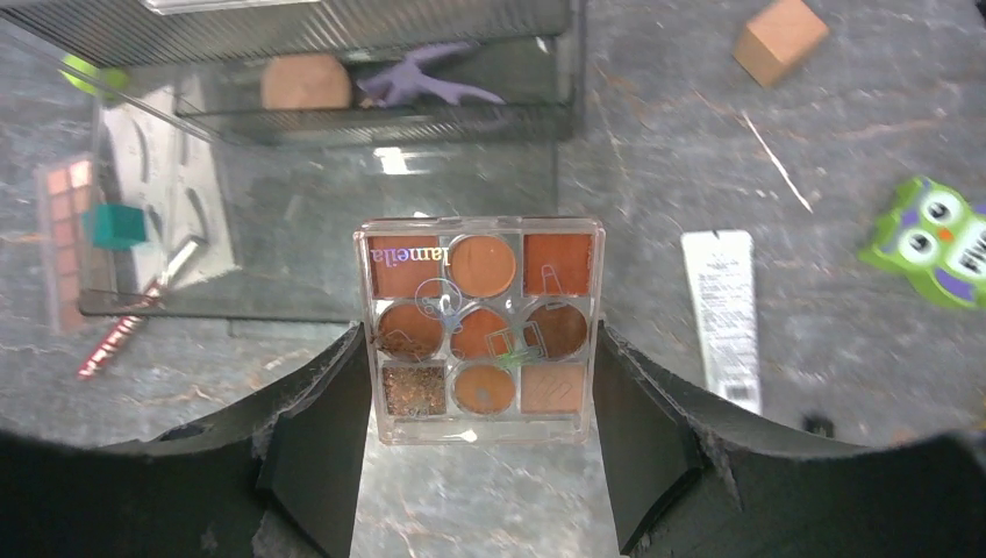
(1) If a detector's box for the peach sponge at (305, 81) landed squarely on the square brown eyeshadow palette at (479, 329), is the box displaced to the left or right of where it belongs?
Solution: right
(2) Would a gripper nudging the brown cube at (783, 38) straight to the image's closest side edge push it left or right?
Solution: right
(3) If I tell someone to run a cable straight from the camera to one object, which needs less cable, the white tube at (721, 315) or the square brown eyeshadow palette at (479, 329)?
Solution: the square brown eyeshadow palette
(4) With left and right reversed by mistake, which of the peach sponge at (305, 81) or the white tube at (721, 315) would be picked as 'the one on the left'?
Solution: the white tube
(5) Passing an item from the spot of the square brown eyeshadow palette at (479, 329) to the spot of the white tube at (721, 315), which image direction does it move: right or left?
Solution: right
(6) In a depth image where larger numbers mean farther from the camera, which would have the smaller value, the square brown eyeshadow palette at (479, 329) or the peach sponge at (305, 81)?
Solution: the square brown eyeshadow palette
